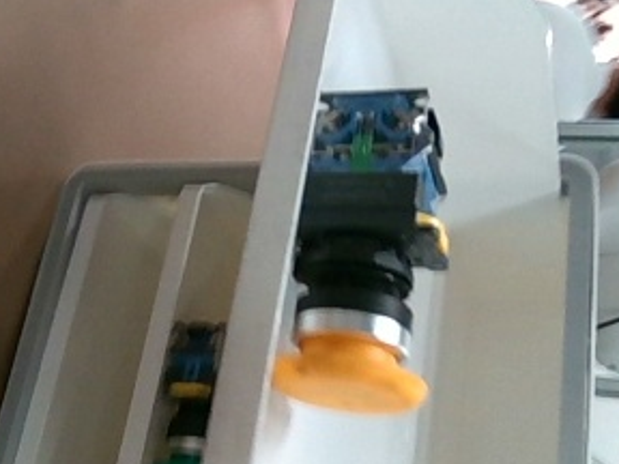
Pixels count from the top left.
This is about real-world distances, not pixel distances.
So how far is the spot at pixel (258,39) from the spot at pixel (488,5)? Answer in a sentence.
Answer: The distance separating the spot at pixel (258,39) and the spot at pixel (488,5) is roughly 444 mm.
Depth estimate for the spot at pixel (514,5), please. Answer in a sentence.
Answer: The distance from the camera to the spot at pixel (514,5) comes out to 353 mm.
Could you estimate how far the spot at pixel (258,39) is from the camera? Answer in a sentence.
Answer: From the look of it, the spot at pixel (258,39) is 766 mm from the camera.
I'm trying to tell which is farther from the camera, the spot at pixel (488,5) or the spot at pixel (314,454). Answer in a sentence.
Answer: Of the spot at pixel (488,5) and the spot at pixel (314,454), the one farther from the camera is the spot at pixel (488,5).
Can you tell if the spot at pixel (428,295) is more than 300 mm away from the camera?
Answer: yes
